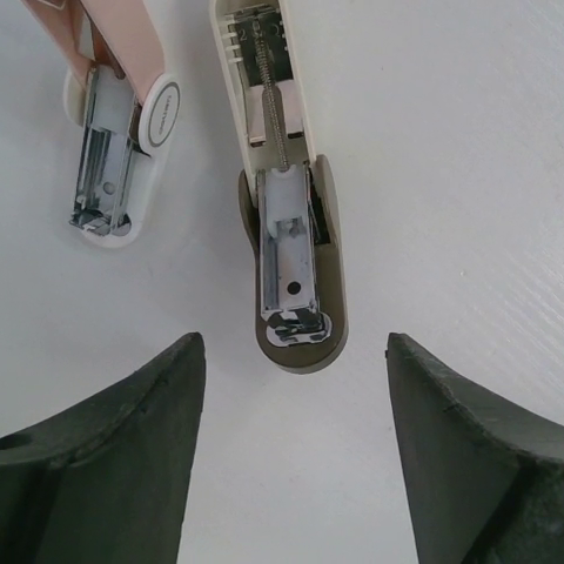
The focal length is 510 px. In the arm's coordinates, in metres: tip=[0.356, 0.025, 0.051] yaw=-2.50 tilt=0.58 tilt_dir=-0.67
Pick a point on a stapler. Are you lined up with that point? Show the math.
Stapler: pixel (286, 176)
Where the gripper would land: (295, 345)
Offset right in the image ≈ -0.007 m
Offset up in the image ≈ 0.046 m
Image right, in the arm's axes = (cos(yaw), sin(yaw)) = (cos(-2.50), sin(-2.50)) = (-0.801, -0.598)
Image up, in the arm's axes = (-sin(yaw), cos(yaw)) = (0.598, -0.801)
Move = offset right × image right + offset up × image up = -0.007 × (-0.801, -0.598) + 0.046 × (0.598, -0.801) = (0.033, -0.033) m
Target = tip + move = (0.356, 0.025) + (0.033, -0.033) = (0.389, -0.008) m
Distance to move = √(0.033² + (-0.033)²) = 0.047 m
Lined up (within 0.02 m)? 0.047 ≥ 0.02, so no
